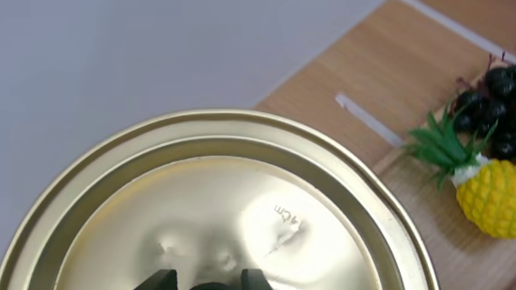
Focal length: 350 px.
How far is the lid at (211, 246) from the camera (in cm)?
13.4
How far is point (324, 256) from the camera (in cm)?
14.0
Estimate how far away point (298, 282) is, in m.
0.137
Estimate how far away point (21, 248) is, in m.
0.138
